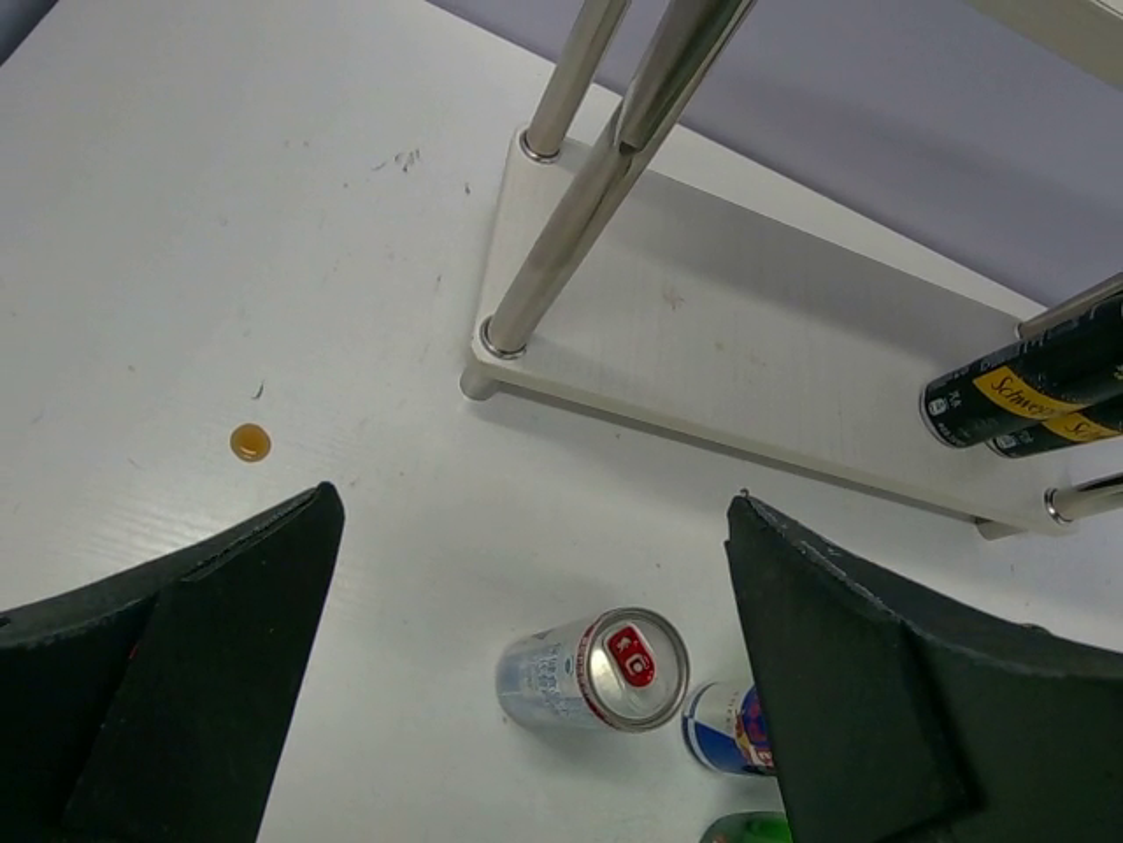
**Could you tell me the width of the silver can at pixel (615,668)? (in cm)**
I'd say 4.7 centimetres.

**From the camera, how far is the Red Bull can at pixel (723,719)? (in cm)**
The camera is 39.2 centimetres from the Red Bull can at pixel (723,719).

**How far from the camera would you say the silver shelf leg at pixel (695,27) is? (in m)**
0.216 metres, roughly.

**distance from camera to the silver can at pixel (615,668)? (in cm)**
Around 29.3 centimetres.

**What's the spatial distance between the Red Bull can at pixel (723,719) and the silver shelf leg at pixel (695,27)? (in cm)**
I get 34.7 centimetres.

